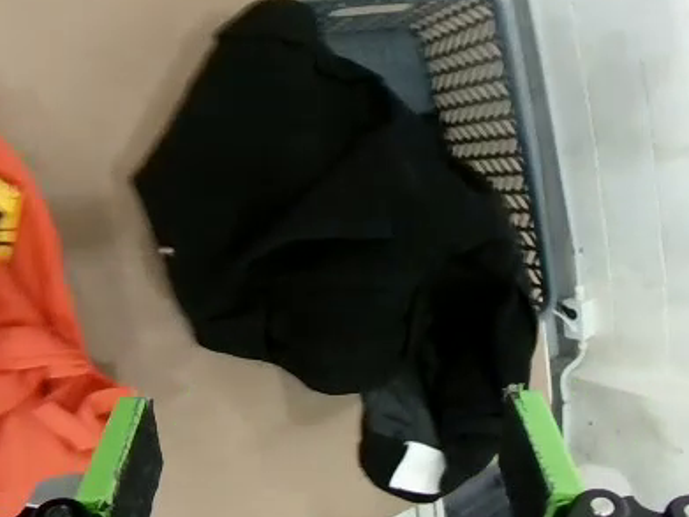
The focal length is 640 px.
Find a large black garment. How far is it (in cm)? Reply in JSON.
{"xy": [339, 253], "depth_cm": 43.0}
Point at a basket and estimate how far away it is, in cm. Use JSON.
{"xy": [432, 44], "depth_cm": 62.2}
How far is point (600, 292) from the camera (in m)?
1.81
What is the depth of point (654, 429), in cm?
163.2
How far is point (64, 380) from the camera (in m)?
0.44
